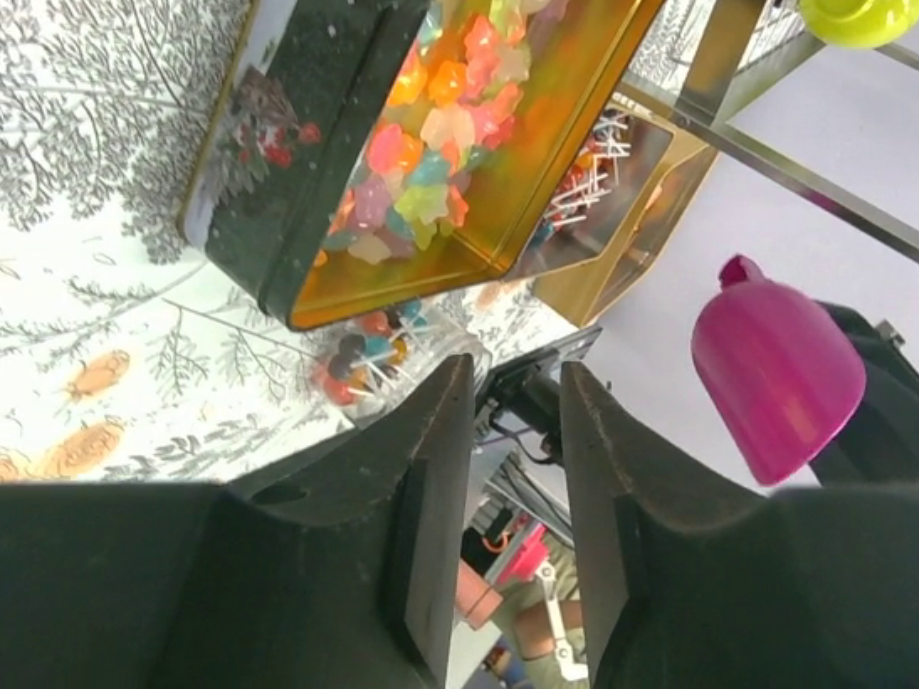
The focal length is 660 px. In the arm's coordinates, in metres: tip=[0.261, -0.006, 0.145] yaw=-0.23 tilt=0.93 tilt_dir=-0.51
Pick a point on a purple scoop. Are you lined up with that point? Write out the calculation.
Purple scoop: at (778, 368)
Where the gripper would land if lowered vertically: (152, 102)
Error right in the picture ≈ 0.095 m
Error up in the picture ≈ -0.107 m
Picture right, in the arm's axes = (cos(yaw), sin(yaw)) = (cos(-0.23), sin(-0.23)) = (0.974, -0.228)
Picture up, in the arm's axes = (-sin(yaw), cos(yaw)) = (0.228, 0.974)
Move = error right × picture right + error up × picture up = 0.095 × (0.974, -0.228) + (-0.107) × (0.228, 0.974) = (0.068, -0.126) m
Goal = tip + move = (0.261, -0.006) + (0.068, -0.126) = (0.329, -0.132) m
Distance to move = √(0.068² + (-0.126)²) = 0.143 m
Lined up (within 0.02 m)? 0.143 ≥ 0.02, so no
